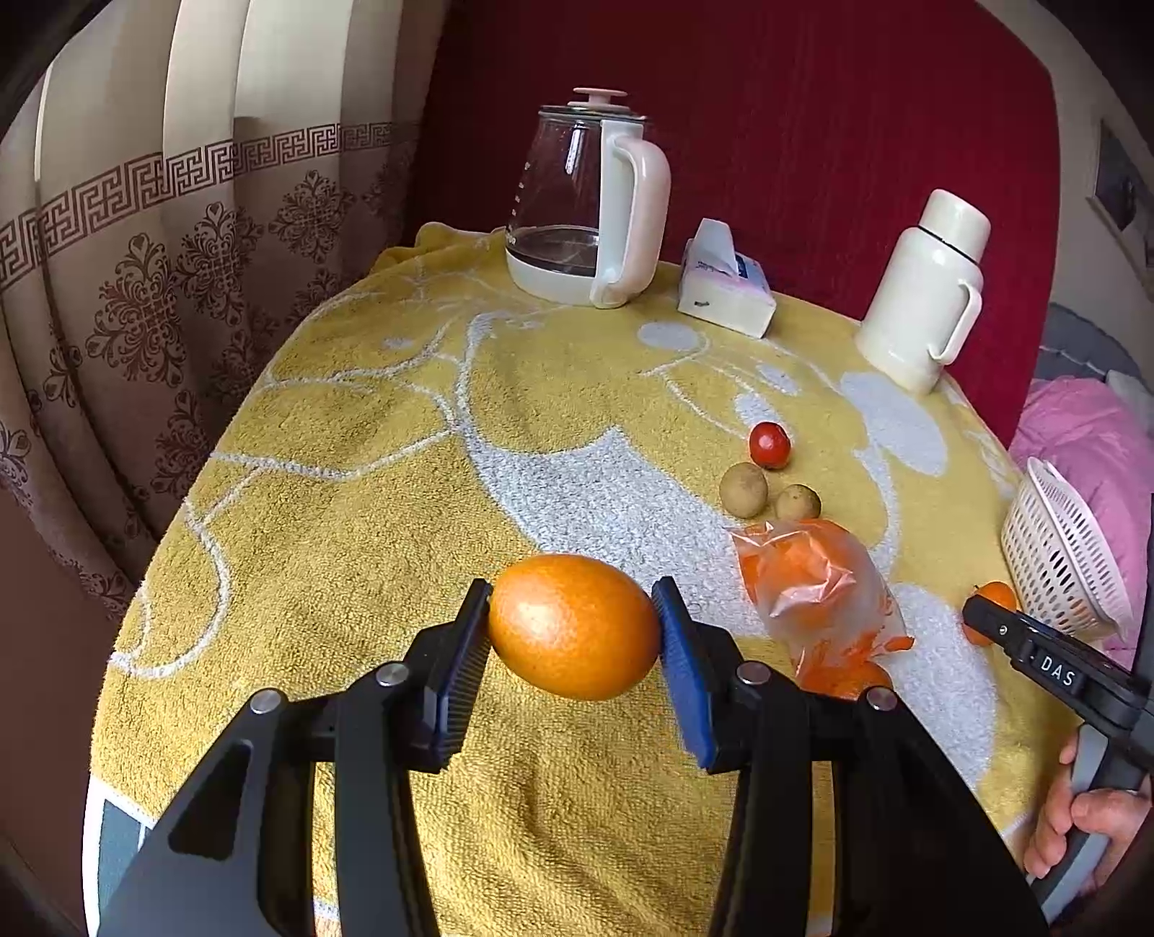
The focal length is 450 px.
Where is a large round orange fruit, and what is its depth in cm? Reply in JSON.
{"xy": [575, 625], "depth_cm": 9.5}
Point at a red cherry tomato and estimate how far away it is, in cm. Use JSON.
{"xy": [771, 447], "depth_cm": 25.0}
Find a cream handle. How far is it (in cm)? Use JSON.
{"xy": [650, 167], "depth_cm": 25.9}
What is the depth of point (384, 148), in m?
0.595
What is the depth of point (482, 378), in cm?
27.2
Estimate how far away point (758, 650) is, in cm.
17.5
